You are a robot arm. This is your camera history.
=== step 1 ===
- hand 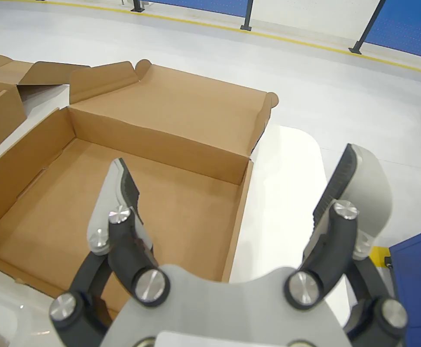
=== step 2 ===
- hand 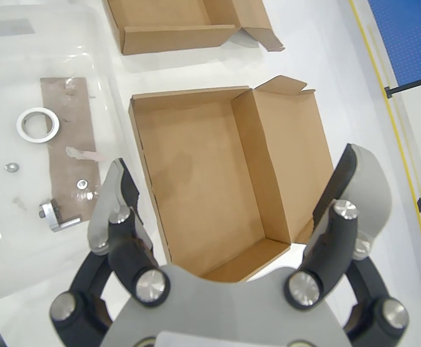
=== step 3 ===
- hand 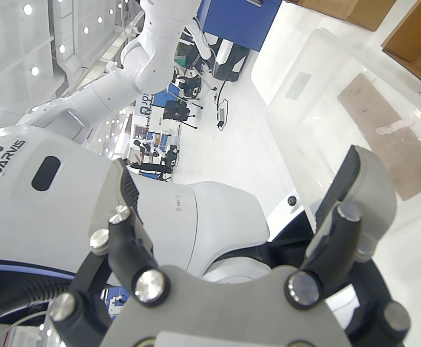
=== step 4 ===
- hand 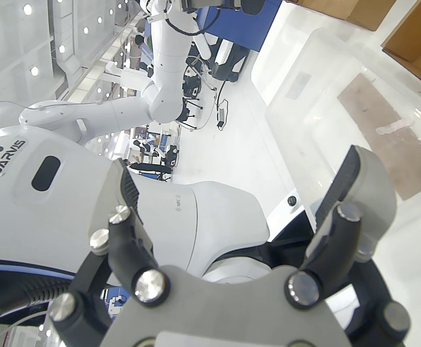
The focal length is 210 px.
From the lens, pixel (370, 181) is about 0.07 meters away.
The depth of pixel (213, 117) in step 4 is 2.65 meters.
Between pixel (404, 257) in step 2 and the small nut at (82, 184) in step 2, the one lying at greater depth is pixel (404, 257) in step 2.
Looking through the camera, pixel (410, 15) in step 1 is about 1.98 meters away.
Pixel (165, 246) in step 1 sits 0.28 meters from the camera.
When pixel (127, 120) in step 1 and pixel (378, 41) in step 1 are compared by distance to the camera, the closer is pixel (127, 120) in step 1.
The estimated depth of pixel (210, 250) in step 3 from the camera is 0.44 meters.
